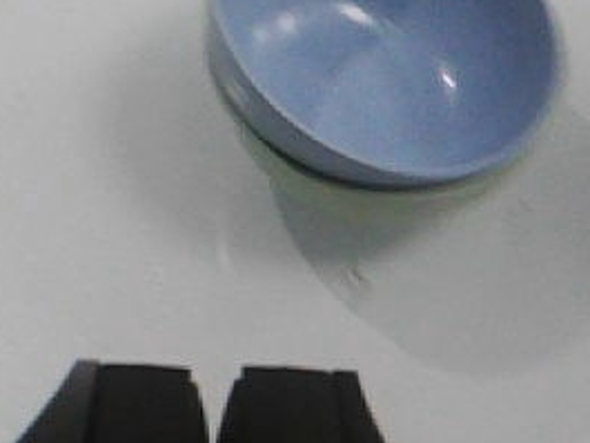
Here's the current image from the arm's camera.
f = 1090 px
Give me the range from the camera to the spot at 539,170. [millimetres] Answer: 455
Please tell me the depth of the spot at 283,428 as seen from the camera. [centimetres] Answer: 10.3
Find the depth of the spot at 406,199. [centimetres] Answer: 37.9
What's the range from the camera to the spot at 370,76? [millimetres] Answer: 464
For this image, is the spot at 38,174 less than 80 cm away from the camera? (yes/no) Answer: yes
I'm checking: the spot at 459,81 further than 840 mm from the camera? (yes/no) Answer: no
